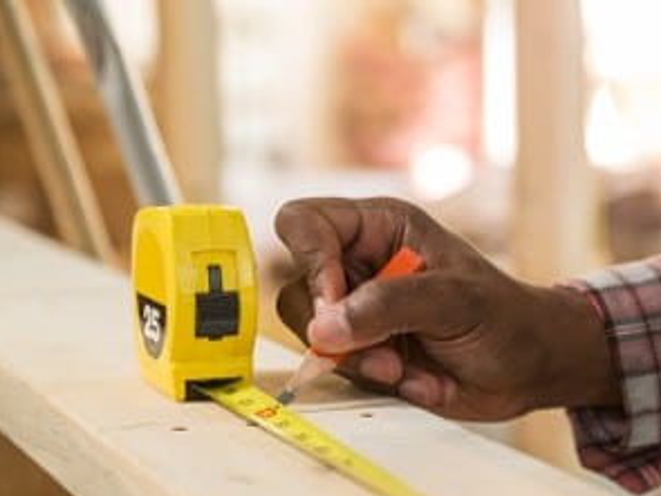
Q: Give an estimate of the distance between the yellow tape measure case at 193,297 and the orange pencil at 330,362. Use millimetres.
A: 62
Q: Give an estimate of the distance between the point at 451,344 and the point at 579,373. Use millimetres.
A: 85
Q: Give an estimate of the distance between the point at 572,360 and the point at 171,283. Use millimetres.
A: 190
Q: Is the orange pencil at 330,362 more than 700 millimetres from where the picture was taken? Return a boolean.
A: True
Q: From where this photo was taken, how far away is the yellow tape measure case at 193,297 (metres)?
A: 0.969
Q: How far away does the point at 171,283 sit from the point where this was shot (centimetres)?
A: 96.4
